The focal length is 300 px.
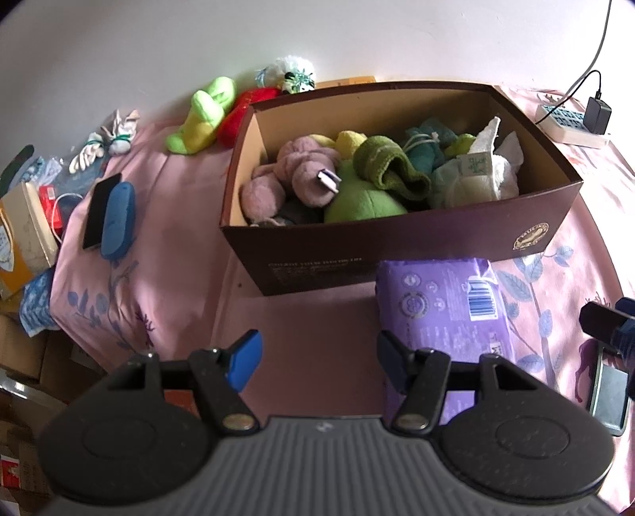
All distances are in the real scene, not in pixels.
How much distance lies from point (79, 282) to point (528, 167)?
672 millimetres

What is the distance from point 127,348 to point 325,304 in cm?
33.0

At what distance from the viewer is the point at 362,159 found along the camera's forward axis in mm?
272

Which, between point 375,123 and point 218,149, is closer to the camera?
point 375,123

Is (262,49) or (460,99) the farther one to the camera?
(262,49)

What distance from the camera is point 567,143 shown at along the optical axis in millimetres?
375

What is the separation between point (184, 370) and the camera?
88mm

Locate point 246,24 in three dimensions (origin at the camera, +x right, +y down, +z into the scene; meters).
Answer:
(-0.156, -0.463, 0.417)

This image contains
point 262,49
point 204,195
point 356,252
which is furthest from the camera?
point 262,49

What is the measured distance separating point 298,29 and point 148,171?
15.52 inches

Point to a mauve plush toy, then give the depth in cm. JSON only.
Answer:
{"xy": [302, 175], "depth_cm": 23.9}

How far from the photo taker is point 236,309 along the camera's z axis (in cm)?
29.1

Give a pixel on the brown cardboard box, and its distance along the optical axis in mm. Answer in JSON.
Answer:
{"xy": [397, 246], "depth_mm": 217}

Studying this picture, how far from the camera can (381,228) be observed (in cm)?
19.6

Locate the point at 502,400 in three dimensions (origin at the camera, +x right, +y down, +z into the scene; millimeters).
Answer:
(45, 35, 61)

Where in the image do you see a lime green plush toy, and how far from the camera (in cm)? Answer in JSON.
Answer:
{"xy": [203, 115], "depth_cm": 42.1}

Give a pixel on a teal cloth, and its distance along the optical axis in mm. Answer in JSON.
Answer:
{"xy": [427, 149], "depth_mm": 303}

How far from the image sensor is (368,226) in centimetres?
19.4

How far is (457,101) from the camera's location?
0.322 metres

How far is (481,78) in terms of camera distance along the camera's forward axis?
0.505m

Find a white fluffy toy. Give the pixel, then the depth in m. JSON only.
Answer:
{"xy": [292, 74], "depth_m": 0.456}

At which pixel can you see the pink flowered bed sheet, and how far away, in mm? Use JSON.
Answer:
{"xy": [167, 222], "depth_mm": 385}

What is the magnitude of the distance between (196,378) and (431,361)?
0.249ft
